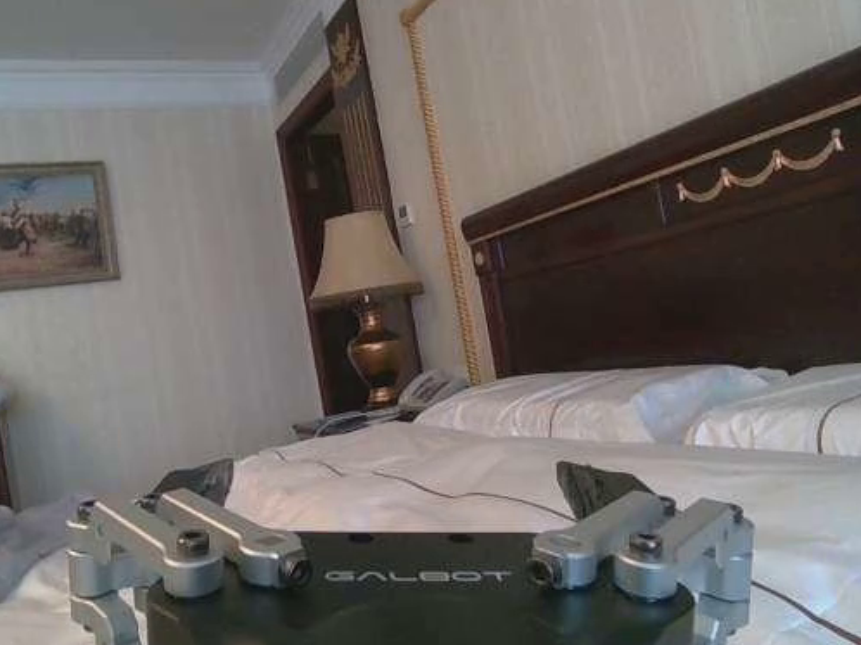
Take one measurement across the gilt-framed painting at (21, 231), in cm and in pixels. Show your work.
Real span ≈ 60.2 cm
Edges: (14, 165), (27, 287)
Span in pixels = √((27 − 14)² + (287 − 165)²) = 123 px
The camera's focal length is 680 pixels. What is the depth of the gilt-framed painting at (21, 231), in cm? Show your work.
Distance = focal length × real span ÷ span in pixels = 680 × 60.2 ÷ 123 = 332.8 cm
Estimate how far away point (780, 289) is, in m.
1.292
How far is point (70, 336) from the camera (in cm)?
330.7
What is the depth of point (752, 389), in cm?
130.5
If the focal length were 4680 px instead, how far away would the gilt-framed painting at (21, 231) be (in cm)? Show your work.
Distance = focal length × real span ÷ span in pixels = 4680 × 60.2 ÷ 123 = 2290.5 cm
